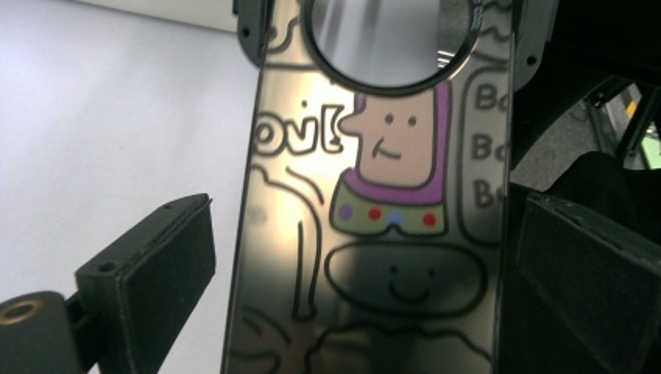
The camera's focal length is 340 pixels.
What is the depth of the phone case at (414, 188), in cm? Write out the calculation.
Real size ≈ 6.7 cm
Edge pixels: (247, 179), (505, 194)
Apparent size = √((505 − 247)² + (194 − 179)²) = 258 px
Distance = focal length × real size / apparent size = 340 × 6.7 / 258 = 8.8 cm
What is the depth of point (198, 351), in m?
0.16
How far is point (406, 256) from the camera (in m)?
0.08
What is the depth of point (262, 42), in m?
0.11
